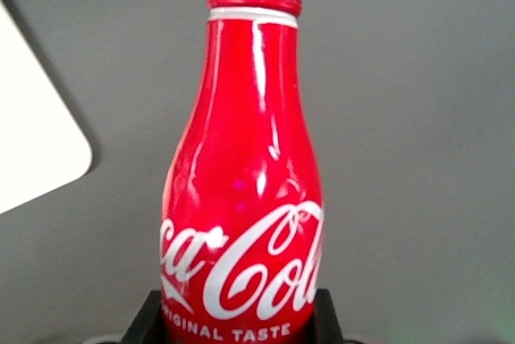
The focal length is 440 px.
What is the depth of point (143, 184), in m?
0.53
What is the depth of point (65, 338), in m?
0.59
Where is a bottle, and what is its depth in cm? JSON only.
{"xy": [241, 228], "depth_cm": 11.8}
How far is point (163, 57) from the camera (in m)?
0.48
